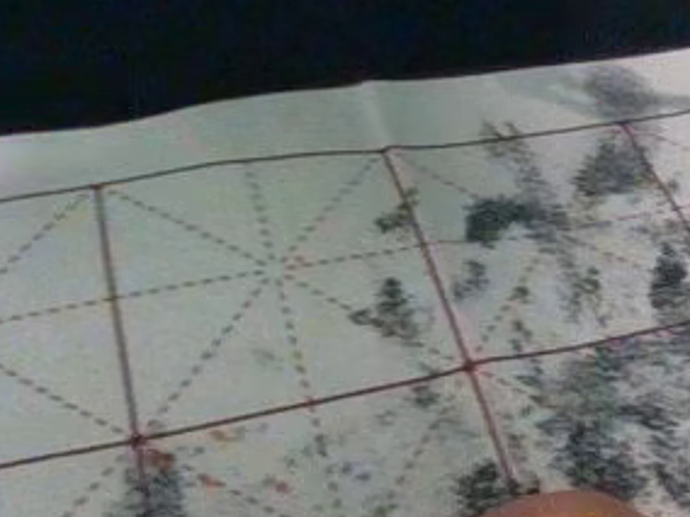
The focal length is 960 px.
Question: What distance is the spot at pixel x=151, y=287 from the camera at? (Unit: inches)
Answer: About 12.3 inches.

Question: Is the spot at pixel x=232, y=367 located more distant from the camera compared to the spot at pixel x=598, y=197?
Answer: No.

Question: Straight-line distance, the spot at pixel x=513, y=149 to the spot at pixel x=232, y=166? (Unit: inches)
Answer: About 4.1 inches.

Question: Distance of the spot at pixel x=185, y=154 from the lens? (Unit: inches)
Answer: About 13.9 inches.

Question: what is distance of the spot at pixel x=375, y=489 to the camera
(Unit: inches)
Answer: About 10.5 inches.

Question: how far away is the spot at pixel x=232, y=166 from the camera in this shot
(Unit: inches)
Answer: About 13.8 inches.

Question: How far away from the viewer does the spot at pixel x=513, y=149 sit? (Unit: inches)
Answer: About 14.2 inches.

